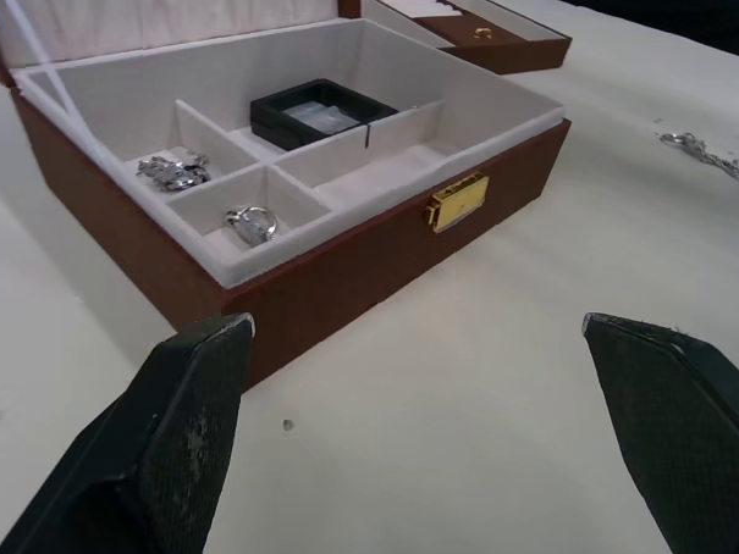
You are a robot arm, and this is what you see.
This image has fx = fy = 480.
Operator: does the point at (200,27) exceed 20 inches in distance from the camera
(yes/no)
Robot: no
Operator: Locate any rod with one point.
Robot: rod not found
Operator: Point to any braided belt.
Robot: braided belt not visible
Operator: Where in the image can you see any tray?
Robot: (469,26)
